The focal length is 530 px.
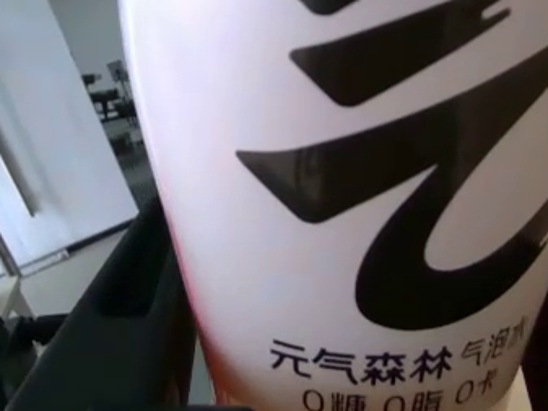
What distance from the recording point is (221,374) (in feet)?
0.292

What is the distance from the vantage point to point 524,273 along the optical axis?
0.070 metres

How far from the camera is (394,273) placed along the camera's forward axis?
0.065 meters

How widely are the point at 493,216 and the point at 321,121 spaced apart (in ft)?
0.080

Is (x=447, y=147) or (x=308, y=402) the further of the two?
(x=308, y=402)

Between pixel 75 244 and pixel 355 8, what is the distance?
355.9 centimetres

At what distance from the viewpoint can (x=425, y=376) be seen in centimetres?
7.5

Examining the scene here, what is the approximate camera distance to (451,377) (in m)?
0.076

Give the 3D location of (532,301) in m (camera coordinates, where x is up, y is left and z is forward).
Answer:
(-0.014, -0.038, 0.076)

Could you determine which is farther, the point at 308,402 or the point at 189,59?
the point at 308,402

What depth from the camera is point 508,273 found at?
0.224 ft

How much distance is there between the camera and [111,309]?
3.37 inches

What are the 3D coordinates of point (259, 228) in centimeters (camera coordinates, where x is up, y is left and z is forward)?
(-0.3, 0.2, 6.5)

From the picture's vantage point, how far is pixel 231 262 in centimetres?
7.0

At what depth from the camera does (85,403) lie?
71mm

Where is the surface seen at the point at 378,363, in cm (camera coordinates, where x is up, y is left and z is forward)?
(-2.1, -1.4, 7.3)

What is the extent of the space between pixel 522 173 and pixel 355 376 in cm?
3.6

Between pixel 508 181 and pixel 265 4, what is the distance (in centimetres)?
3.4

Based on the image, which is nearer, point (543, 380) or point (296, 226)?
point (296, 226)
